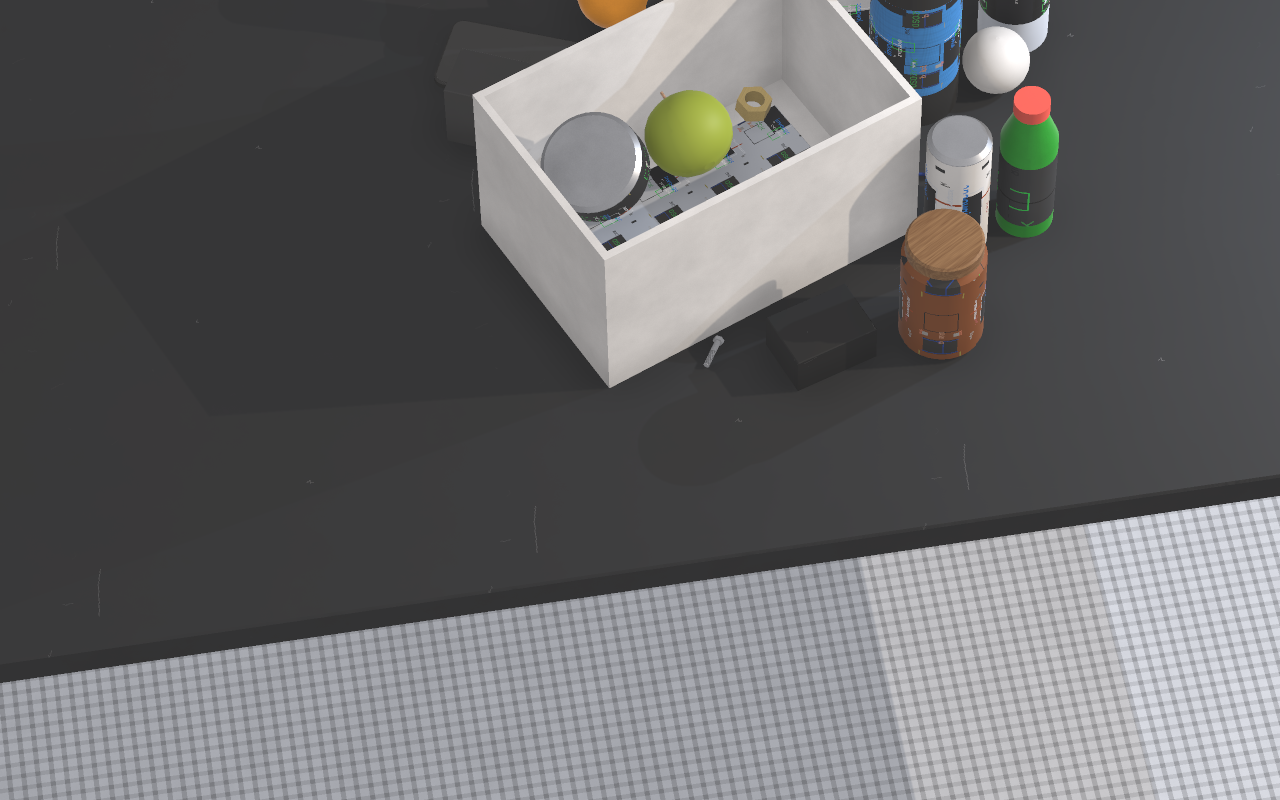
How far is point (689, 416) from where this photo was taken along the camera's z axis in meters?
4.076

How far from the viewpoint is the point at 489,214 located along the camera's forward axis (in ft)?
13.655

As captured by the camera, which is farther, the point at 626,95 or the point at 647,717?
the point at 647,717

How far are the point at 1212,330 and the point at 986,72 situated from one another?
0.301 m

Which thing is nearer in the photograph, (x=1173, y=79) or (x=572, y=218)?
(x=572, y=218)

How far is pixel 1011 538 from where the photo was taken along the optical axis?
15.753 ft

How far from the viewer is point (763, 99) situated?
4.155 meters

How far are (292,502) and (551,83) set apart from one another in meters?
0.401

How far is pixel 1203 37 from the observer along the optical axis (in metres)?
4.299

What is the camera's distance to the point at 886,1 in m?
4.132

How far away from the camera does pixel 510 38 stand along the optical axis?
430.1 cm

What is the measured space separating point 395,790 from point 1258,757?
79.5 centimetres

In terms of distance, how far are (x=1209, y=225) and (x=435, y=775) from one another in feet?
3.119

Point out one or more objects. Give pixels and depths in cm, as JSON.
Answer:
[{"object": "bottle", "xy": [1027, 165], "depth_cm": 409.9}, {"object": "can", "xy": [597, 165], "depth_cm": 407.0}]

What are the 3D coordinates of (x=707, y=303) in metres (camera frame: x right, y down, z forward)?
(0.055, -0.078, 4.085)

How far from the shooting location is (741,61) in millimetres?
4224

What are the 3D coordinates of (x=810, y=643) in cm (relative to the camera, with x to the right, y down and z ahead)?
(16.0, 22.8, 473.6)

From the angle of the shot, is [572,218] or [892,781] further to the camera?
[892,781]
